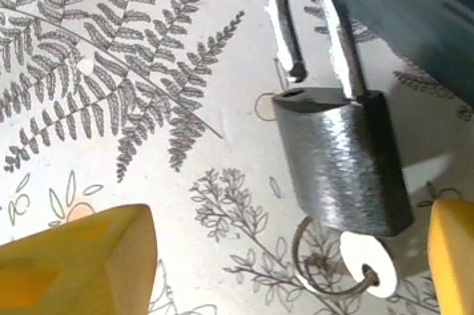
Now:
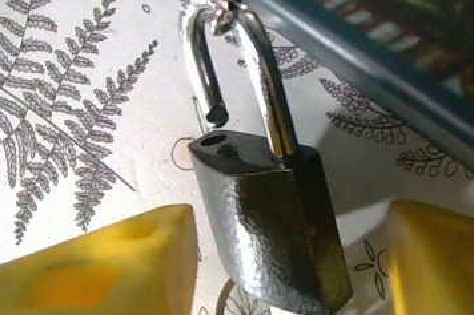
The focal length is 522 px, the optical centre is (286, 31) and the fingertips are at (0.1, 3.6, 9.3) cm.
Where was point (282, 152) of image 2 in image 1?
[354, 93]
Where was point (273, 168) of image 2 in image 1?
[347, 104]
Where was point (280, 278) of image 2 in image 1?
[351, 202]
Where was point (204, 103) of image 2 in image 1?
[286, 60]
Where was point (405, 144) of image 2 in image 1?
[453, 99]
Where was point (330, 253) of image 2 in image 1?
[395, 180]
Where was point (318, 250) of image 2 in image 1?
[385, 177]
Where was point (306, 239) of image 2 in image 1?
[375, 166]
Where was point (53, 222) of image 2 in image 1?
[150, 164]
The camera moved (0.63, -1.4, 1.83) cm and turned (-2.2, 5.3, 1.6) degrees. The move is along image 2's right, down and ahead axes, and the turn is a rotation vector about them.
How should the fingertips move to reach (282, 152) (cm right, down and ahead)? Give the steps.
In image 1: (354, 93)
Lens distortion: small
Corrected for the turn = (354, 93) rotated by (2.2, -5.3, -1.6) degrees = (307, 71)
Shift in y = 71 − 152 = -81 px
Pixels from centre = 71 − 31 = 40 px
Depth = (focal length × move down − pixels from centre × move ahead) ÷ shift = (522 × (-1.4) − 40 × 1.83) ÷ (-81) = (-730.8 − 73.2) ÷ (-81) = -804 ÷ (-81) = 9.9 cm
Right of the camera = (x − centre x) × depth ÷ focal length = (282 − 286) × 9.9 ÷ 522 = -0.1 cm
Down from the camera = (y − centre y) × depth ÷ focal length = (152 − 31) × 9.9 ÷ 522 = 2.3 cm
Offset = (right, down, depth) − fingertips = (-0.1, 2.3, 9.9) − (0.1, 3.6, 9.3) = (-0.2, -1.3, 0.6) cm
Between the fingers? maybe
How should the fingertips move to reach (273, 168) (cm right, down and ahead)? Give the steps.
In image 1: (347, 104)
Lens distortion: small
Corrected for the turn = (347, 104) rotated by (2.2, -5.3, -1.6) degrees = (300, 82)
Shift in y = 82 − 168 = -86 px
Pixels from centre = 82 − 31 = 51 px
Depth = (focal length × move down − pixels from centre × move ahead) ÷ shift = (522 × (-1.4) − 51 × 1.83) ÷ (-86) = (-730.8 − 93.33) ÷ (-86) = -824.13 ÷ (-86) = 9.6 cm
Right of the camera = (x − centre x) × depth ÷ focal length = (273 − 286) × 9.6 ÷ 522 = -0.2 cm
Down from the camera = (y − centre y) × depth ÷ focal length = (168 − 31) × 9.6 ÷ 522 = 2.5 cm
Offset = (right, down, depth) − fingertips = (-0.2, 2.5, 9.6) − (0.1, 3.6, 9.3) = (-0.3, -1.1, 0.3) cm
Between the fingers? maybe
